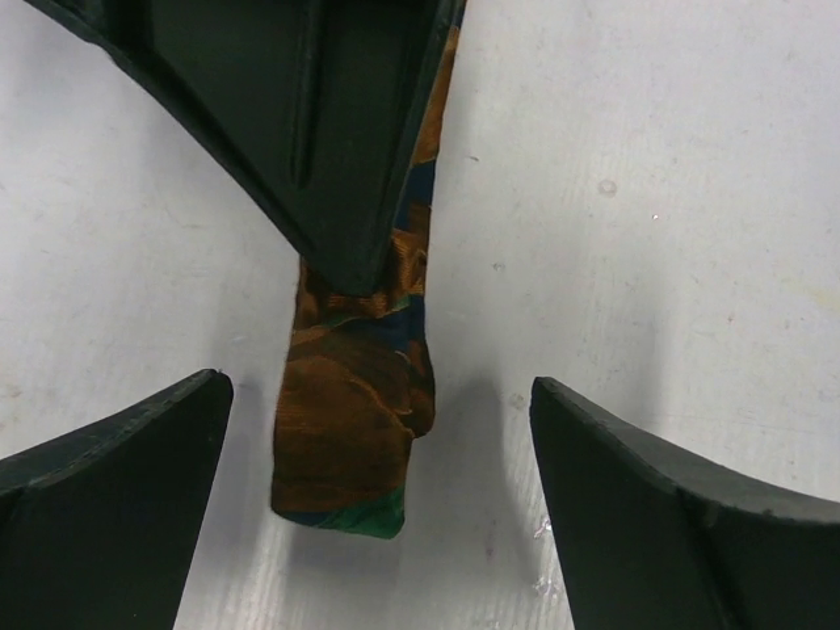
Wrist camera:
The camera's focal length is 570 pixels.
distance from fingertips to the fabric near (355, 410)? ~0.6 inches
